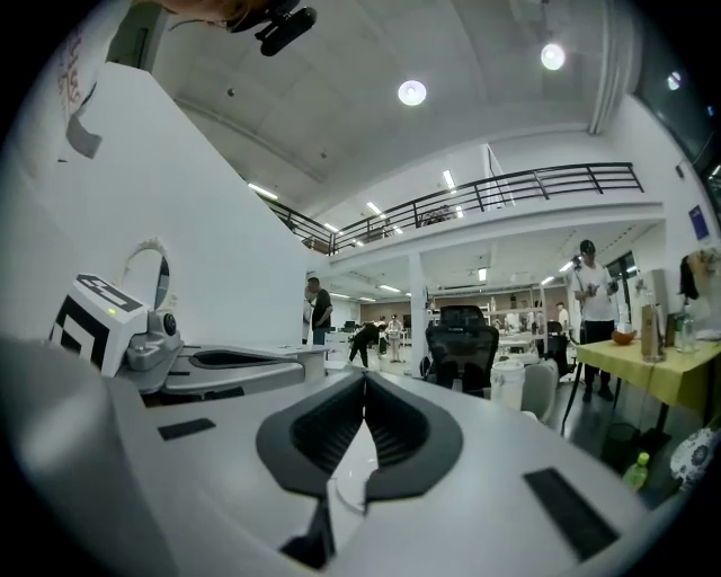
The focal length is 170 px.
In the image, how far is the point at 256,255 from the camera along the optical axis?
1.657 metres

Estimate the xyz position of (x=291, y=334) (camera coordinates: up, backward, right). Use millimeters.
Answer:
(-547, -1929, -880)

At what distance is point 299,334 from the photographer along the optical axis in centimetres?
204.4

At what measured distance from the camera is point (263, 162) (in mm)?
4333

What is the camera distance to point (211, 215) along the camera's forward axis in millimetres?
1218

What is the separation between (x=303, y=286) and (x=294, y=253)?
478mm

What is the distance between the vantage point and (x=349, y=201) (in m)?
6.076

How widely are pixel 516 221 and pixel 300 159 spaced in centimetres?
567.0

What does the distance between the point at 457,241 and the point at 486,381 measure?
251.4 centimetres

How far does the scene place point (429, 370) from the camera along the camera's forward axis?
2442 millimetres

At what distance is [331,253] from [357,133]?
3447 mm

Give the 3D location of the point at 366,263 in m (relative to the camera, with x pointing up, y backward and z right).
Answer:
(0.604, -3.939, 0.062)

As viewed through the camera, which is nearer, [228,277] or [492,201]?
[228,277]

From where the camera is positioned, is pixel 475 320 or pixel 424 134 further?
pixel 424 134

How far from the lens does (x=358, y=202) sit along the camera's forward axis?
20.189ft

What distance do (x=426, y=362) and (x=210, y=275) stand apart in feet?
10.155

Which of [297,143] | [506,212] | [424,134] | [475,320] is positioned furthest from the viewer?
[297,143]

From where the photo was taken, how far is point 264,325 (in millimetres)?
1627

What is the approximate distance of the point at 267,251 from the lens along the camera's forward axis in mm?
1797

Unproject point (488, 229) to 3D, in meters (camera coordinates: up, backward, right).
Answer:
(1.034, -2.477, 2.153)

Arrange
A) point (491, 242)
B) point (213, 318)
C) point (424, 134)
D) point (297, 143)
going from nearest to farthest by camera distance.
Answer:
1. point (213, 318)
2. point (491, 242)
3. point (424, 134)
4. point (297, 143)

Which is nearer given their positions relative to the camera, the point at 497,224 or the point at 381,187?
the point at 497,224

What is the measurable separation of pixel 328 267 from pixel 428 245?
9.110 feet
